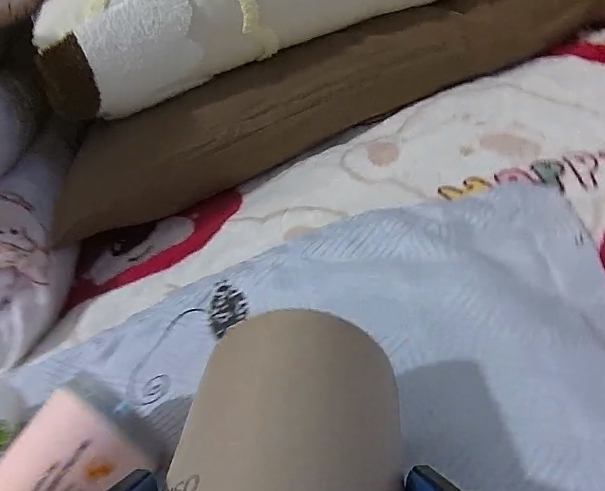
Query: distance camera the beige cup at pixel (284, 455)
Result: 11.4 centimetres
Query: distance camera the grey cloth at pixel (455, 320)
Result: 25.6 centimetres
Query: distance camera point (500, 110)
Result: 44.5 centimetres
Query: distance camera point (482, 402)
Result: 21.1 centimetres
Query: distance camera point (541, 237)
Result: 30.4 centimetres
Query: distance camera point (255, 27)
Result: 43.6 centimetres
